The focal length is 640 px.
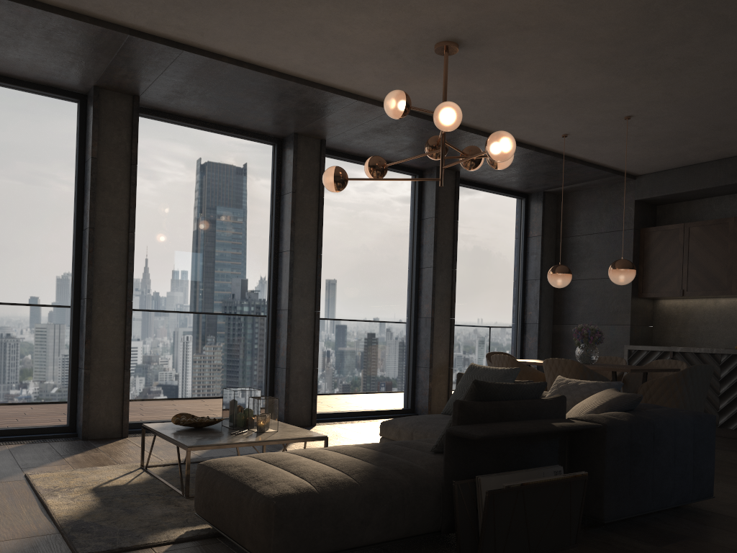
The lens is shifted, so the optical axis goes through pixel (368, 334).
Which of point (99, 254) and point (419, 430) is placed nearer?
point (419, 430)

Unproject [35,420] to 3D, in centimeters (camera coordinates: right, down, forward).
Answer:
(-285, 73, 545)

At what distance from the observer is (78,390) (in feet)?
18.2

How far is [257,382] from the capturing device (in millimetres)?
6623

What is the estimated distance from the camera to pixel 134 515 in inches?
128

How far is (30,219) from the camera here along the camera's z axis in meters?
5.40

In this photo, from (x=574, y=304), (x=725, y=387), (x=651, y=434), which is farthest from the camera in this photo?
(x=574, y=304)

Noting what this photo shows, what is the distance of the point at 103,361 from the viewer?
18.0ft

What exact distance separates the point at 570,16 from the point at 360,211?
11.8ft

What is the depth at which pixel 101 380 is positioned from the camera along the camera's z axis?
549cm

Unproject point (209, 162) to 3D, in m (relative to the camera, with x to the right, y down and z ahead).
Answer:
(-1.57, -1.70, 6.28)

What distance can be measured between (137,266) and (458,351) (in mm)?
4130

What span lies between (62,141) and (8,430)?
8.23ft

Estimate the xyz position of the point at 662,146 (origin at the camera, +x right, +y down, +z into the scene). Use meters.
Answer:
(3.09, -1.97, 6.67)

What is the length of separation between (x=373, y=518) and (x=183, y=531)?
38.3 inches

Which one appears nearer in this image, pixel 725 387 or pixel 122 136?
pixel 122 136

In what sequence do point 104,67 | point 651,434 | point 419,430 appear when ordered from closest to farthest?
1. point 651,434
2. point 419,430
3. point 104,67

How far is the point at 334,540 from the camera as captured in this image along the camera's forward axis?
2604mm

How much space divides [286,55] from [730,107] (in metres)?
3.83

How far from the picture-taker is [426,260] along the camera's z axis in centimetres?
767

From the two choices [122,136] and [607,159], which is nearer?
[122,136]

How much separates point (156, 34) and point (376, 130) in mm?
2405

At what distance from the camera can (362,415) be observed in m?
7.34
